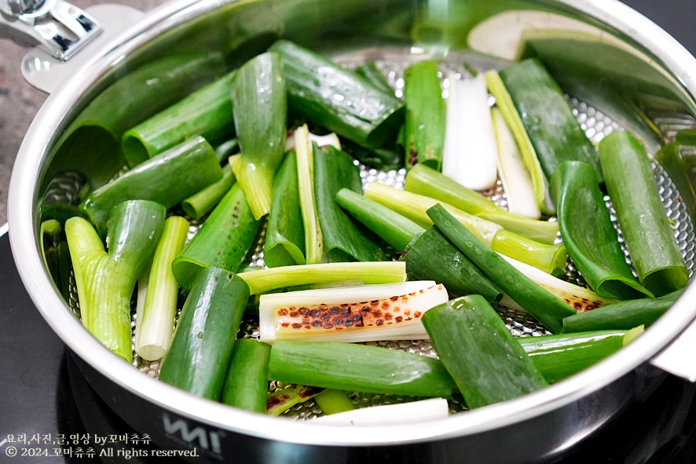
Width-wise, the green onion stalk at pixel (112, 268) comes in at 2.4 cm.
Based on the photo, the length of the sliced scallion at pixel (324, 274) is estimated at 5.5 cm.
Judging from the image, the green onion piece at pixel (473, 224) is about 7.3 cm long.
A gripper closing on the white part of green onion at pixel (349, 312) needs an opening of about 1.8 cm.
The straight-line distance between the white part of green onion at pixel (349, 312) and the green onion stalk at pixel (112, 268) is 8.1 cm.
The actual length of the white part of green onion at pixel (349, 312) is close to 6.0 cm.
